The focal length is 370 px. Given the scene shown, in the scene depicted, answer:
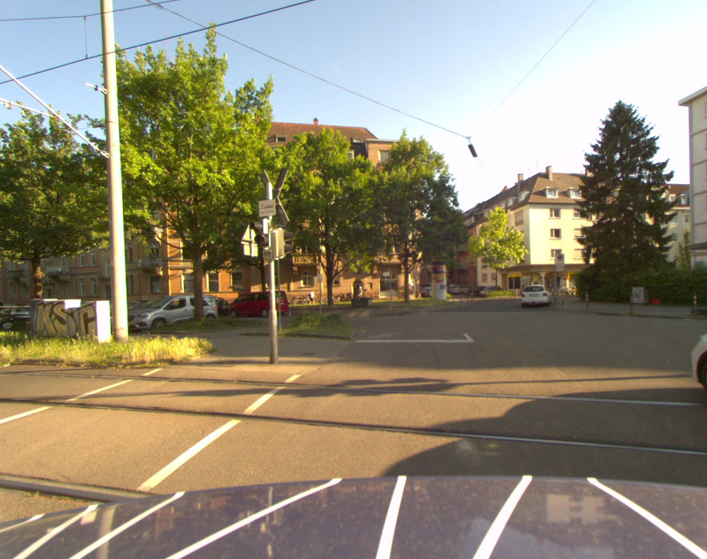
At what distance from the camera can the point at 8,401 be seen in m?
6.85

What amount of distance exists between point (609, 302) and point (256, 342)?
22946 mm

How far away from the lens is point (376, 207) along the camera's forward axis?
27246mm

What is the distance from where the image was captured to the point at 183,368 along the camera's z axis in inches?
341

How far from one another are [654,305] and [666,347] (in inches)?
621

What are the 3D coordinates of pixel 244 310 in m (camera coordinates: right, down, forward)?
(-7.95, 2.38, 29.31)

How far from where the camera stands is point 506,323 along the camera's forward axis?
49.2 ft

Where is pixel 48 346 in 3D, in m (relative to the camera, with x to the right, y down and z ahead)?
(-7.99, 1.81, 11.02)

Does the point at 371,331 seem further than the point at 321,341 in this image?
Yes

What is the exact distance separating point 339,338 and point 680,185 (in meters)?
69.0

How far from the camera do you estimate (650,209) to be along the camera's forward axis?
22.4m

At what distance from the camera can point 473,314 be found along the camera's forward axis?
2103 cm

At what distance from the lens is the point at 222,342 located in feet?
43.1

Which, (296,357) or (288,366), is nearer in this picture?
(288,366)

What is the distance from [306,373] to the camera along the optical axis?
25.7ft

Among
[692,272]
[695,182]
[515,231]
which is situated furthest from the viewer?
[515,231]

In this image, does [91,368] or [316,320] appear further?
[316,320]

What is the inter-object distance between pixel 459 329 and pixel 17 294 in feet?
218

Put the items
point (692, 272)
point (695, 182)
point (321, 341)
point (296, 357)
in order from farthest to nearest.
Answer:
point (695, 182), point (692, 272), point (321, 341), point (296, 357)

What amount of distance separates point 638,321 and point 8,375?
64.2 feet

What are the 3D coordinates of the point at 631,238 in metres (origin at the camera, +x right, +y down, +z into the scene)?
(18.94, -2.77, 22.84)

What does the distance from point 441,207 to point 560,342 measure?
20143mm

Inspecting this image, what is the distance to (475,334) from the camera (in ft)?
39.0
